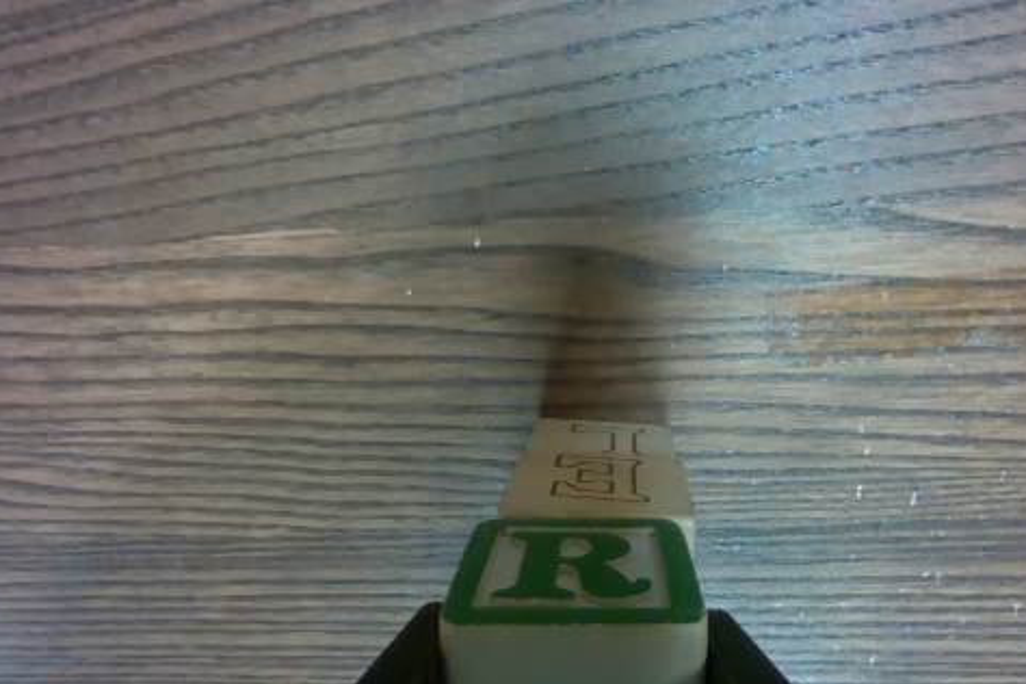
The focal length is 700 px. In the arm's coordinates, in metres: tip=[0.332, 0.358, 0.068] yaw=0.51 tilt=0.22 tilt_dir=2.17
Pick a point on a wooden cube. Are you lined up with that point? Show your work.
Wooden cube: at (598, 468)
Going straight down, the gripper lands at: (594, 644)
Gap right in the picture ≈ 0.000 m
Gap up in the picture ≈ 0.014 m
Picture right, in the arm's axes = (cos(yaw), sin(yaw)) = (cos(0.51), sin(0.51)) = (0.873, 0.488)
Picture up, in the arm's axes = (-sin(yaw), cos(yaw)) = (-0.488, 0.873)
Move = gap right * picture right + gap up * picture up = 0.000 * (0.873, 0.488) + 0.014 * (-0.488, 0.873) = (-0.007, 0.012) m
New position = tip + move = (0.332, 0.358) + (-0.007, 0.012) = (0.325, 0.370) m
Distance to move = sqrt((-0.007)^2 + 0.012^2) = 0.014 m
Lined up (within 0.02 m)? 0.014 < 0.02, so yes
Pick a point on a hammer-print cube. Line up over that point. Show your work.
Hammer-print cube: at (574, 617)
Going straight down, the gripper lands at: (594, 644)
Gap right in the picture ≈ -0.002 m
Gap up in the picture ≈ 0.011 m
Picture right, in the arm's axes = (cos(yaw), sin(yaw)) = (cos(0.51), sin(0.51)) = (0.873, 0.488)
Picture up, in the arm's axes = (-sin(yaw), cos(yaw)) = (-0.488, 0.873)
Move = gap right * picture right + gap up * picture up = -0.002 * (0.873, 0.488) + 0.011 * (-0.488, 0.873) = (-0.007, 0.009) m
New position = tip + move = (0.332, 0.358) + (-0.007, 0.009) = (0.325, 0.367) m
Distance to move = sqrt((-0.007)^2 + 0.009^2) = 0.011 m
Already lined up (within 0.02 m)? 0.011 < 0.02, so yes
